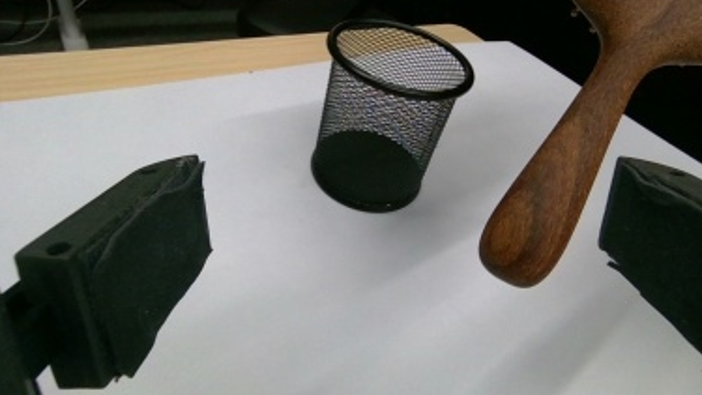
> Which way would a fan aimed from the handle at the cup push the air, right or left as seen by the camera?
left
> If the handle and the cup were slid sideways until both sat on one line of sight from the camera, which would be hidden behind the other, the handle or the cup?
the cup
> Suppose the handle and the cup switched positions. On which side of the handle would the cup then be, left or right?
right
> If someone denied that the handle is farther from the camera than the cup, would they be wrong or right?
right
